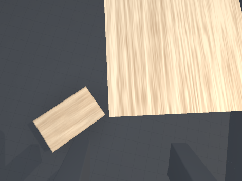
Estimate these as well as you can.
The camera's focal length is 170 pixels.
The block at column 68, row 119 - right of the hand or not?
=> no
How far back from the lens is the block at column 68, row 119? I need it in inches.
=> 7.7
